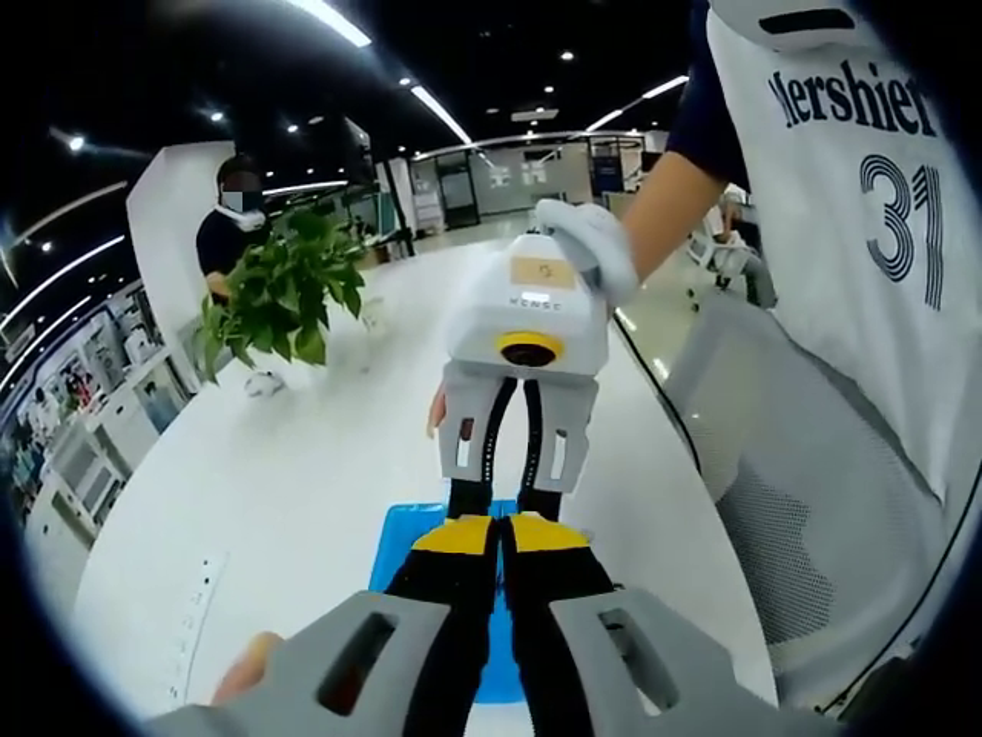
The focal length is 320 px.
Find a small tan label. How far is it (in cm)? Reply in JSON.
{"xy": [540, 272], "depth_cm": 12.4}
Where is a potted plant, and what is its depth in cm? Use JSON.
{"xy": [284, 280], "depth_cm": 42.4}
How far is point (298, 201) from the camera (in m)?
4.736
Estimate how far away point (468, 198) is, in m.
5.494
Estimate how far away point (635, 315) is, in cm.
239.7
